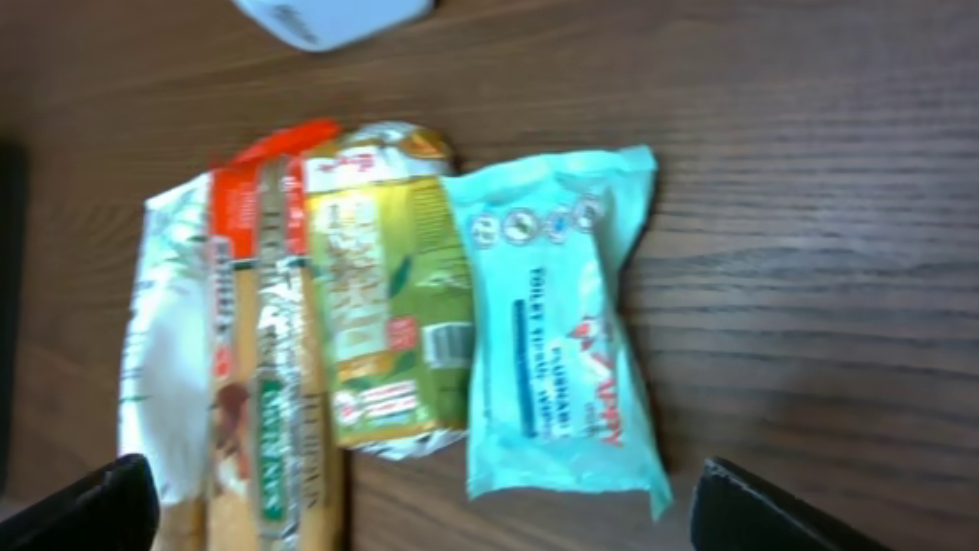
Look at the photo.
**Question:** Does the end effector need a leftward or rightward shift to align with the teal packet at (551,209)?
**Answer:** Right

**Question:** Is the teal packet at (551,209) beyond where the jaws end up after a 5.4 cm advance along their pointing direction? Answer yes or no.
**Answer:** Yes

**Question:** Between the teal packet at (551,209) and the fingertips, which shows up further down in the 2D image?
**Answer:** The fingertips

